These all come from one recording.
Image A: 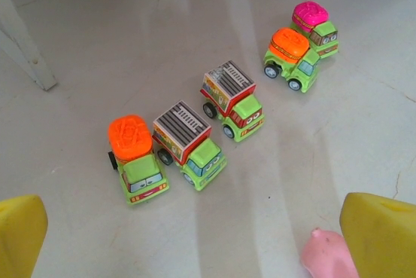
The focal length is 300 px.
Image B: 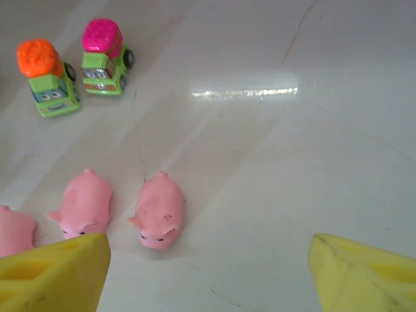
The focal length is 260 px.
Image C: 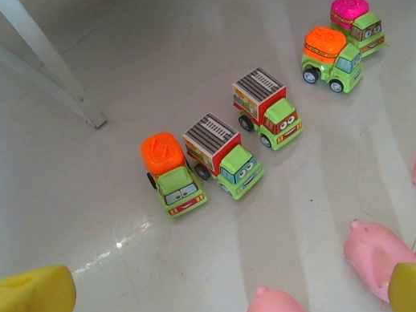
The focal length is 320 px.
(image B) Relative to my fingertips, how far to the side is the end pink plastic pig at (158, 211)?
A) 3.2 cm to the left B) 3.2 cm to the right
A)
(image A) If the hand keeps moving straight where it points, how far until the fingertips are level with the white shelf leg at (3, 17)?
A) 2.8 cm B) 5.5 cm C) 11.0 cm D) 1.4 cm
C)
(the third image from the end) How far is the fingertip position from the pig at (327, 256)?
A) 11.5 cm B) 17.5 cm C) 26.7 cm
A)
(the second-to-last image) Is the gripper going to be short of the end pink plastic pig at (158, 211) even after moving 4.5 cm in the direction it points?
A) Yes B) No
A)
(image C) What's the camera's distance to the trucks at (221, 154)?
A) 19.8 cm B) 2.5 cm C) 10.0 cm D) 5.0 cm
A)
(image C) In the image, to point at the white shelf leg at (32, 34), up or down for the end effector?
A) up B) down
A)
